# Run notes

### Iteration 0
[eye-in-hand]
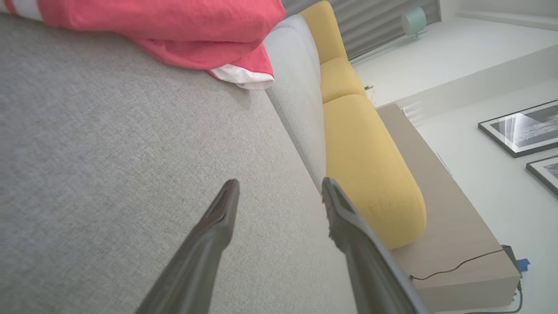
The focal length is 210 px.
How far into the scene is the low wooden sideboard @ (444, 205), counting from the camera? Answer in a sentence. That's 38.5 inches.
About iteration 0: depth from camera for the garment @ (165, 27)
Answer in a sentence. It's about 6.1 inches away.
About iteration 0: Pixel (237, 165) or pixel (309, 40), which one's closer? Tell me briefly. pixel (237, 165)

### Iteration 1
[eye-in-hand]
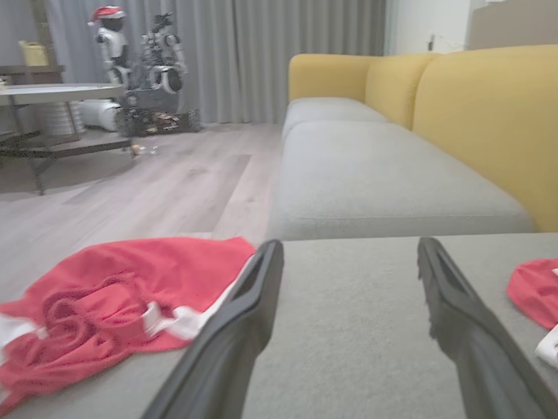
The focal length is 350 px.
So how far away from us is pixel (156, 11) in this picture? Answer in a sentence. I'd say 138.3 inches.
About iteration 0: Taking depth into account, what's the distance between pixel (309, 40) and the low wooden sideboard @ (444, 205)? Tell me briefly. 69.7 inches or so.
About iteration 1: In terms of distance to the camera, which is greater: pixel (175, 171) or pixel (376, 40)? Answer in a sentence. It's pixel (376, 40).

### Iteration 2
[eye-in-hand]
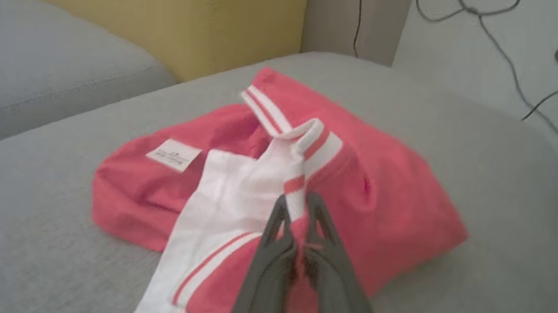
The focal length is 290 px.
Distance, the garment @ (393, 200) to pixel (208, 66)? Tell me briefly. roughly 21.4 inches

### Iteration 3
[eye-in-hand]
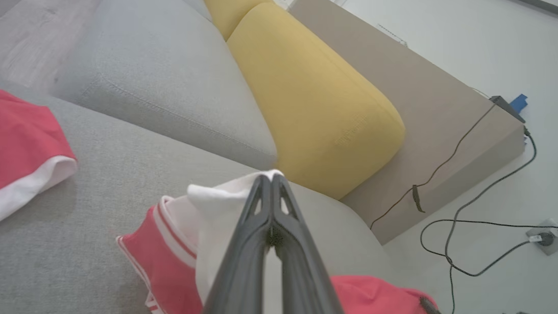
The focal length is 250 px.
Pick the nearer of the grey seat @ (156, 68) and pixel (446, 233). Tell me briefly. Looks like the grey seat @ (156, 68).
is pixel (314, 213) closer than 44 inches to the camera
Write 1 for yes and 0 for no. 1
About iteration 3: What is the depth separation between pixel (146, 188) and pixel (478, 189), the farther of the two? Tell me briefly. by 25.9 inches
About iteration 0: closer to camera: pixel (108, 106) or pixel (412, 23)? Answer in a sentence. Pixel (108, 106) is in front.
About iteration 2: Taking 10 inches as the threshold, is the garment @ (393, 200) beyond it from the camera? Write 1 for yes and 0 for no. 0
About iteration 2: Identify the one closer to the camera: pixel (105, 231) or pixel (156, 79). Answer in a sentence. It looks like pixel (105, 231) is nearer.
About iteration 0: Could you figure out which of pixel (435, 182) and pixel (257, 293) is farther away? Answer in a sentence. Pixel (435, 182) is further.
